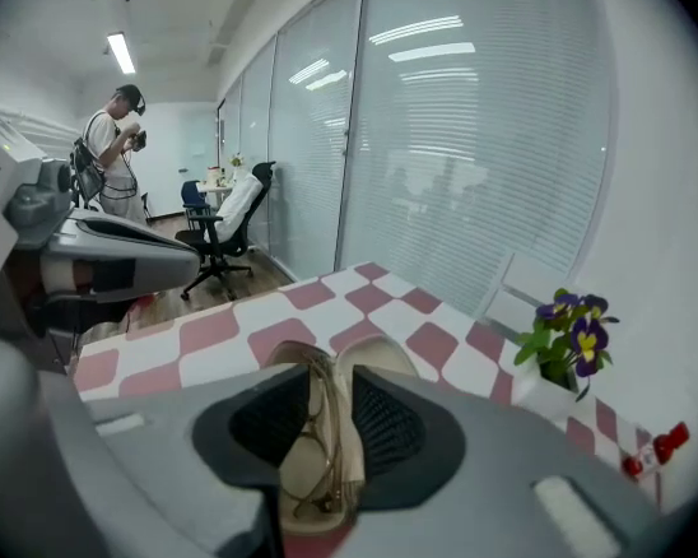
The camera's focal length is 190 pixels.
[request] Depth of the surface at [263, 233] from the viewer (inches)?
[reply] 80.5 inches
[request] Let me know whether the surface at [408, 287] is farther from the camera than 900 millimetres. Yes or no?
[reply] no
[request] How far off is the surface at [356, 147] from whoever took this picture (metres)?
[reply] 0.881 metres
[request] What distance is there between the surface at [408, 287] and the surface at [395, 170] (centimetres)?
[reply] 63.1 centimetres
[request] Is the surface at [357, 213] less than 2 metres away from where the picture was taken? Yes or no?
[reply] yes
